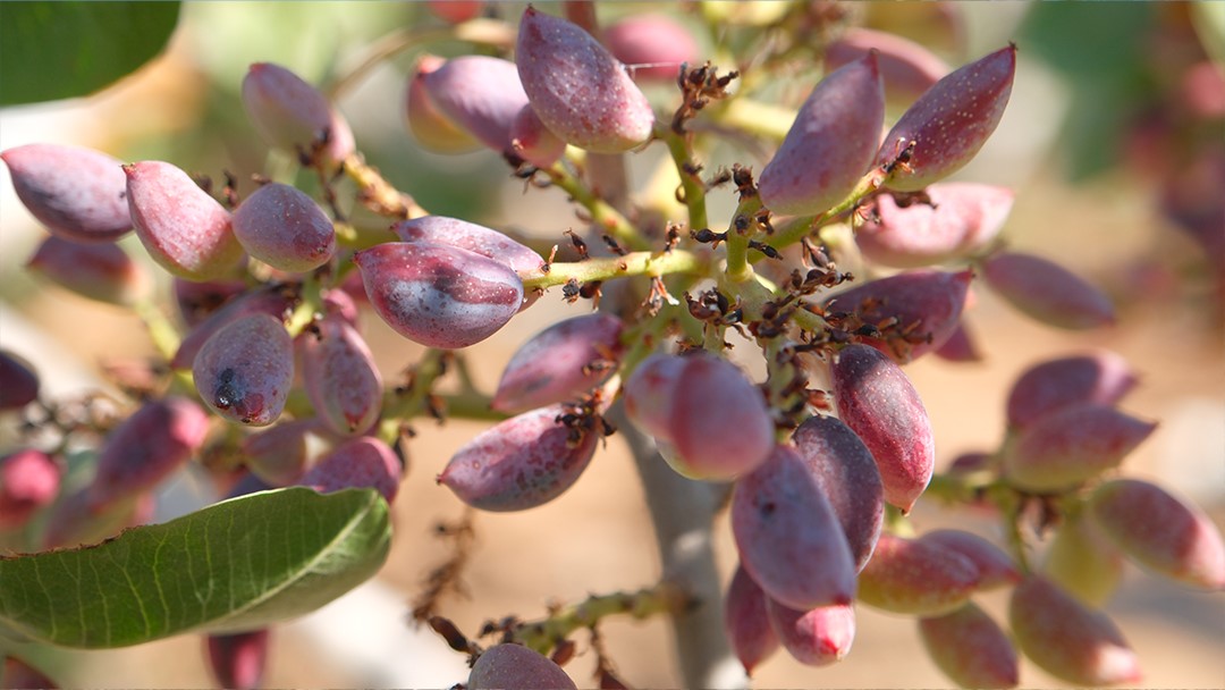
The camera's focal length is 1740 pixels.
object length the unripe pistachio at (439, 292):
2.2 cm
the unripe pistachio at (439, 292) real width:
1.4 cm
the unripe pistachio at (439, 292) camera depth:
23.7 cm
